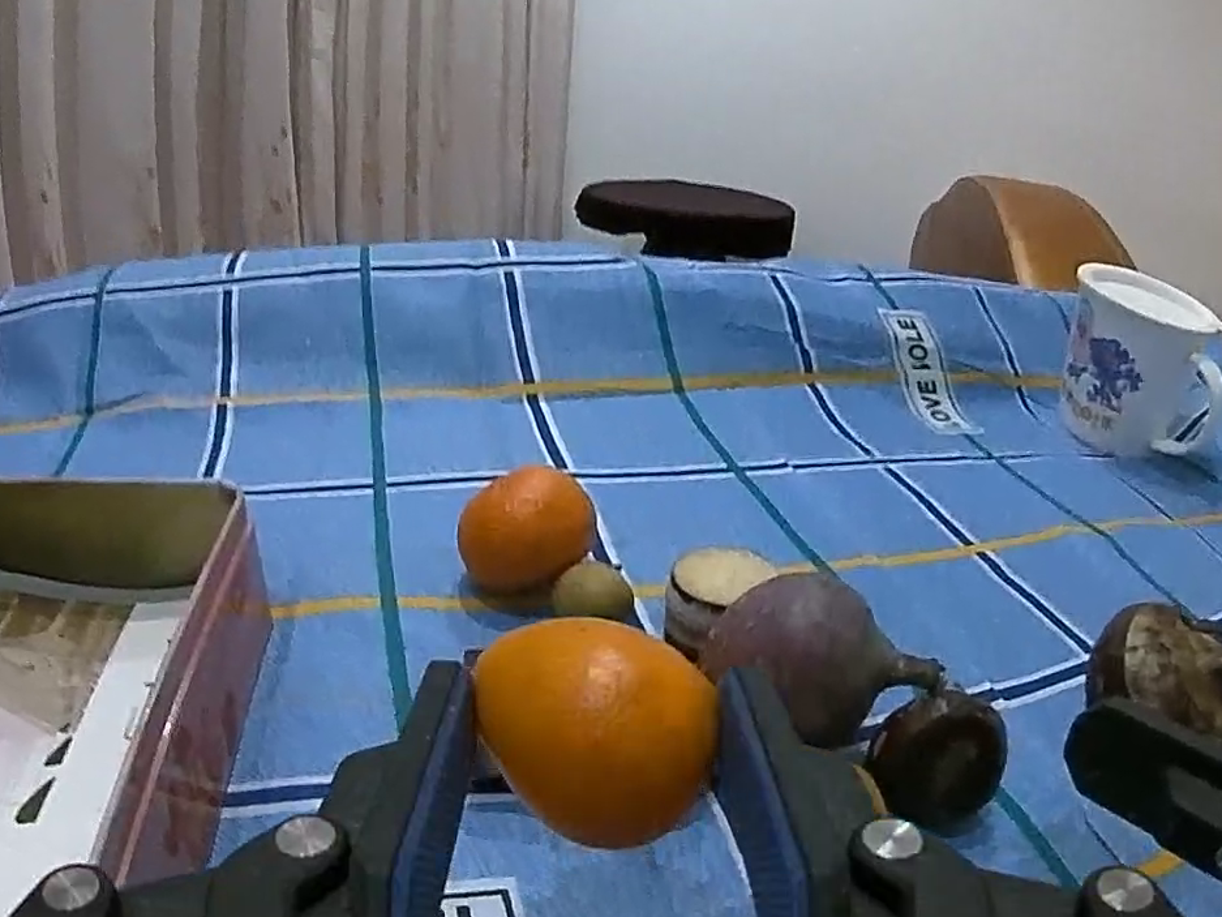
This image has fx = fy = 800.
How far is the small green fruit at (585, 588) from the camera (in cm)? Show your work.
True size ~ 2.4 cm
Opposite edges: (553, 586), (632, 592)
Size in the image = sqrt((632 - 553)**2 + (592 - 586)**2) = 79 px
Distance = focal length * true size / size in the image = 800 * 2.4 / 79 = 24.3 cm
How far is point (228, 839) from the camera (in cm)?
17.1
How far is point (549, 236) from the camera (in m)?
2.580
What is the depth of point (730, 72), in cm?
233.5
